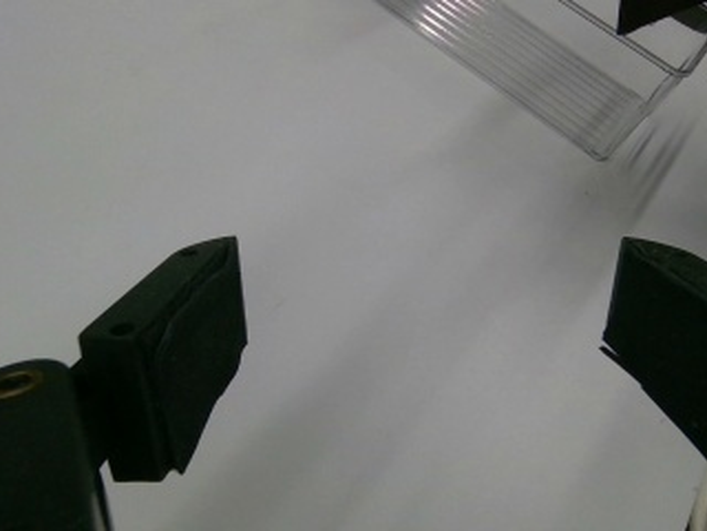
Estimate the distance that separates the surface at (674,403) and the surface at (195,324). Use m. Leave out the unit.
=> 0.085
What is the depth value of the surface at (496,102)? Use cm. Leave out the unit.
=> 31.8
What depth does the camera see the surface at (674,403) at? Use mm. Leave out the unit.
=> 79
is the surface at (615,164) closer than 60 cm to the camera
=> yes
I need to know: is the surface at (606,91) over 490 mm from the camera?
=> no
